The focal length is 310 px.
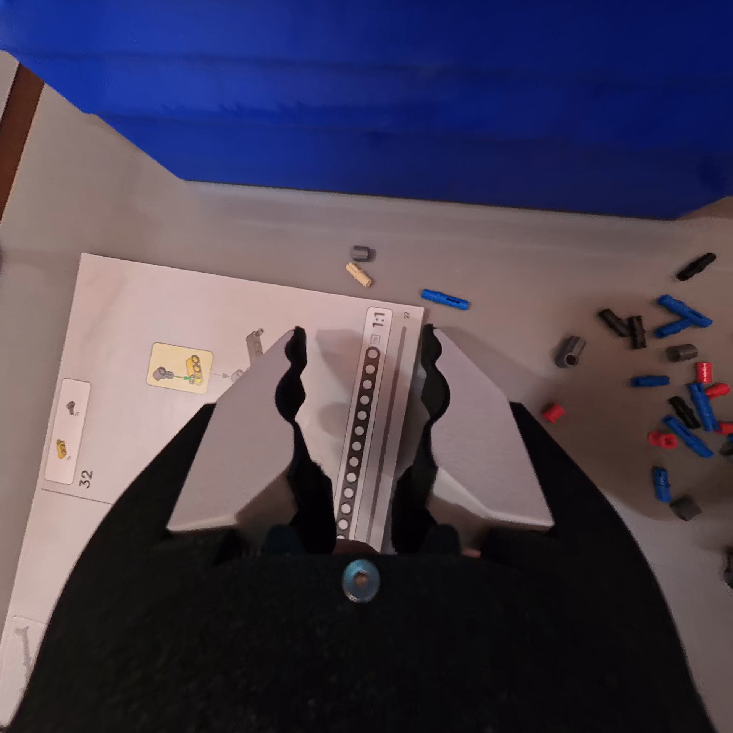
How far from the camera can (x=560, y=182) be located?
0.13m

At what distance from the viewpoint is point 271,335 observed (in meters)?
0.17

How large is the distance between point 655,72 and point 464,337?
0.340 feet

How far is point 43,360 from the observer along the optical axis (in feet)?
0.58

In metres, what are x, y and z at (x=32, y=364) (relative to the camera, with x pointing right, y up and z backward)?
(-0.192, 0.001, -0.176)

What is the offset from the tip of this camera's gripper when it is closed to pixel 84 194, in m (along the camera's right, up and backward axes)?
(-0.163, 0.085, -0.026)

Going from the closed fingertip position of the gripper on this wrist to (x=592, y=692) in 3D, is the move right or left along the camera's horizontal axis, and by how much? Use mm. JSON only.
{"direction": "right", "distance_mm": 29}

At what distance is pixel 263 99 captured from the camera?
0.344 feet

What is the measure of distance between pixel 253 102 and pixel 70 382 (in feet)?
0.57

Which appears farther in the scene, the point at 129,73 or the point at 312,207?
the point at 312,207

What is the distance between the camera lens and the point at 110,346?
171 mm

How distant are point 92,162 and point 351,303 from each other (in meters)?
0.17

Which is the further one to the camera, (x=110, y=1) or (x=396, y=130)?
(x=396, y=130)

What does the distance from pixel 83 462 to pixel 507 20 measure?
250 mm

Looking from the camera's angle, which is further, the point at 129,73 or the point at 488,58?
the point at 129,73

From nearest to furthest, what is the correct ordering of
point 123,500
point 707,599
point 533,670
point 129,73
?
point 533,670 < point 123,500 < point 129,73 < point 707,599

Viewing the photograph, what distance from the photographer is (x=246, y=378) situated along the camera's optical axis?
102mm

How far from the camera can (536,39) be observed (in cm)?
7.4

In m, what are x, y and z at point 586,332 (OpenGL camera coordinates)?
(0.111, 0.017, -0.155)

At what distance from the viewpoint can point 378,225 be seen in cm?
16.5

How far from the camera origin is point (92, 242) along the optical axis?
0.578 feet

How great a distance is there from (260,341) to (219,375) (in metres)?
0.03

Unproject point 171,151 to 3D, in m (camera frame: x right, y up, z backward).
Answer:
(-0.092, 0.102, -0.145)

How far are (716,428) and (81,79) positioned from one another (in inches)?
11.62

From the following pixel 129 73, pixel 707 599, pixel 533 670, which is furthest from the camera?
pixel 707 599

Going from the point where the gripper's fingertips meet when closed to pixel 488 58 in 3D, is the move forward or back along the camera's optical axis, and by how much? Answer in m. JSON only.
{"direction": "back", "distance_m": 0.072}

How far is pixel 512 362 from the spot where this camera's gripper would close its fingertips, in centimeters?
7.6
